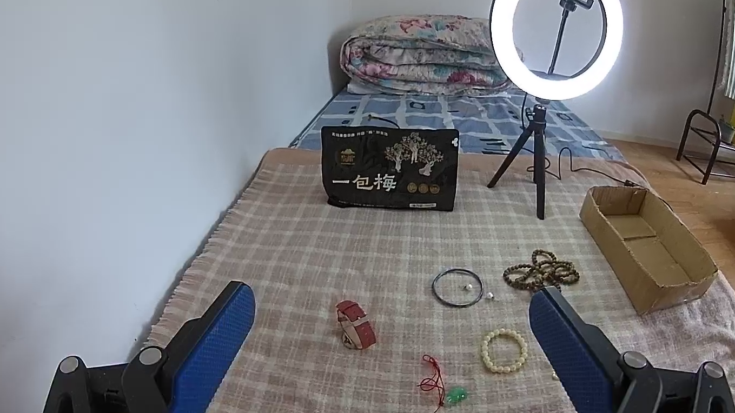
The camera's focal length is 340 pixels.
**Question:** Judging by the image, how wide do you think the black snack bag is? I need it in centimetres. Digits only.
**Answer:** 14.3

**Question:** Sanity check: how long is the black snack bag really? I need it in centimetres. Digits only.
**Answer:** 23.7

